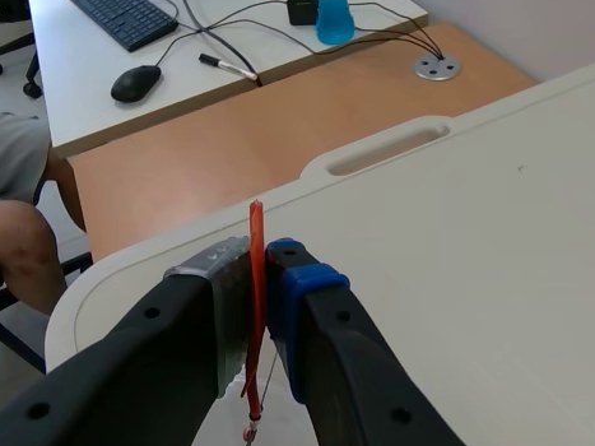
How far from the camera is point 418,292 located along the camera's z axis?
0.997 feet

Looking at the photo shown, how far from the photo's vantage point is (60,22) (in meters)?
1.086

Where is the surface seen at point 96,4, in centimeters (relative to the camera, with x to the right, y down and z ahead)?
(-42.7, -46.3, 108.1)

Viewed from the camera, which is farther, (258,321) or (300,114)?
(300,114)

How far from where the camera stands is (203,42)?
0.941m

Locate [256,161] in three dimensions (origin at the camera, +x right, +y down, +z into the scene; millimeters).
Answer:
(-58, -88, 720)

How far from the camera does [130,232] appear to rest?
662 millimetres

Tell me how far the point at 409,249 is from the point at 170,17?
84.7 centimetres

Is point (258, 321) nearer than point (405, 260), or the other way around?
point (258, 321)

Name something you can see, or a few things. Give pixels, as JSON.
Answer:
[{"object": "handle", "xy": [255, 237]}]

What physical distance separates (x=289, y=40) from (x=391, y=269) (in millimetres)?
689

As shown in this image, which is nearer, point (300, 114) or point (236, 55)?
point (300, 114)

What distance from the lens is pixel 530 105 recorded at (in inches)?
15.60

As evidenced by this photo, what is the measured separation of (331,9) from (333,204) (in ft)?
1.993

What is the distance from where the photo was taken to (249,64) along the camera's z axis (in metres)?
0.868

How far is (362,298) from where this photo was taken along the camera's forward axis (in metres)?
0.306

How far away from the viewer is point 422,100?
29.92 inches

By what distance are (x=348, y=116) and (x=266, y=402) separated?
559mm
